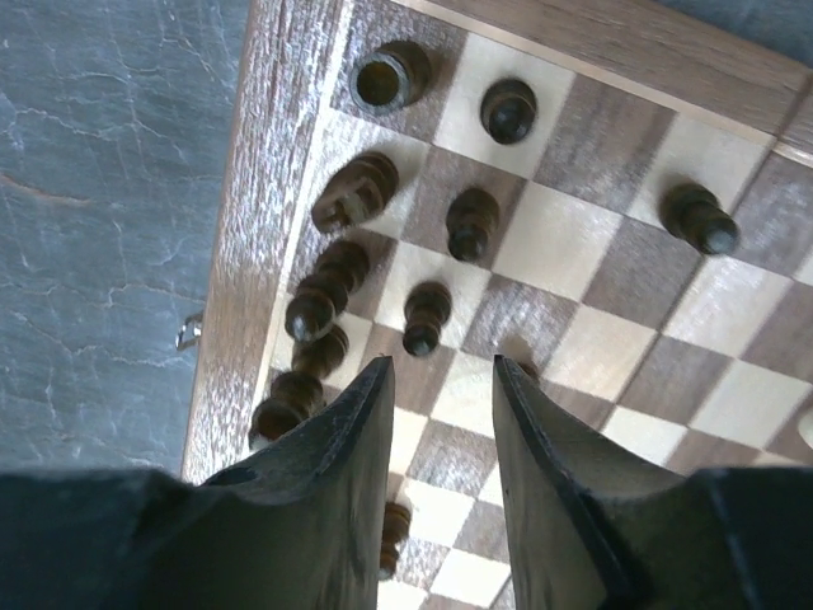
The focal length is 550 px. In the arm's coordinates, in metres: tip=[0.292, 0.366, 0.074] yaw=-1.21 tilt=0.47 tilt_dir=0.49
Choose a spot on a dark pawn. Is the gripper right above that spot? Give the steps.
Dark pawn: at (696, 221)
Going straight down, the gripper lands at: (449, 319)
Gap right in the image ≈ 0.065 m
Gap up in the image ≈ 0.039 m
Image right, in the arm's axes = (cos(yaw), sin(yaw)) = (cos(-1.21), sin(-1.21)) = (0.353, -0.936)
Image up, in the arm's axes = (-sin(yaw), cos(yaw)) = (0.936, 0.353)
Move = gap right · image right + gap up · image up = 0.065 · (0.353, -0.936) + 0.039 · (0.936, 0.353) = (0.059, -0.047) m
Goal = tip + move = (0.292, 0.366) + (0.059, -0.047) = (0.351, 0.319) m
Distance to move = √(0.059² + (-0.047)²) = 0.075 m
Lined up (within 0.02 m)? 0.075 ≥ 0.02, so no
